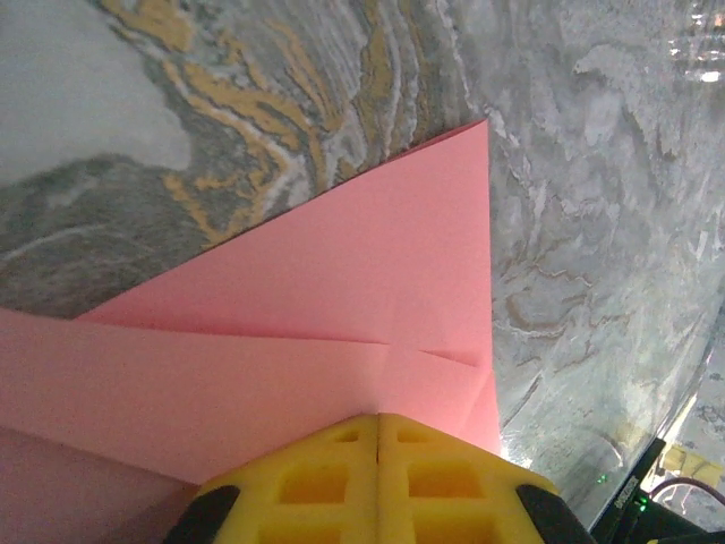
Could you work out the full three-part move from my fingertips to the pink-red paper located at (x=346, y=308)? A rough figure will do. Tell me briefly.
Shift 5 millimeters left, 33 millimeters up and 3 millimeters back.
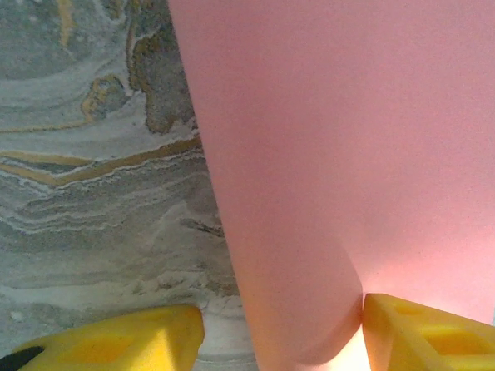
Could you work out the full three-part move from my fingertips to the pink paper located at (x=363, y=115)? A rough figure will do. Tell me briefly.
Shift 20 millimeters right, 55 millimeters up and 8 millimeters forward.
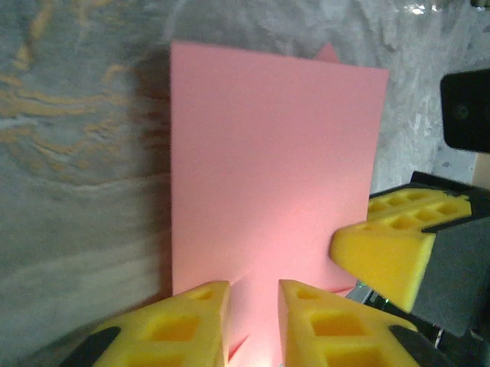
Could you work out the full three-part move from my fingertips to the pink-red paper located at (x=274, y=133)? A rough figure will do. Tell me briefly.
Shift 6 millimeters right, 46 millimeters up and 19 millimeters forward.
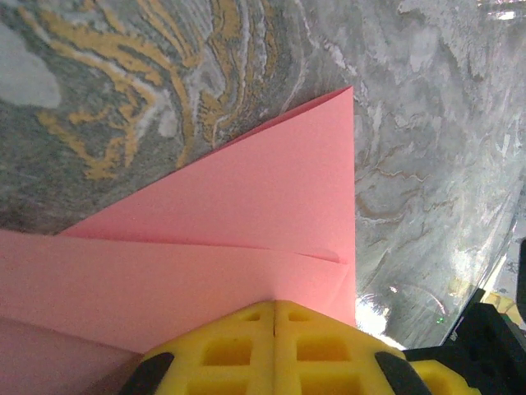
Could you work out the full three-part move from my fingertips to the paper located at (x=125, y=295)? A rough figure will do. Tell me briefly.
Shift 27 millimeters left, 31 millimeters up and 24 millimeters back.
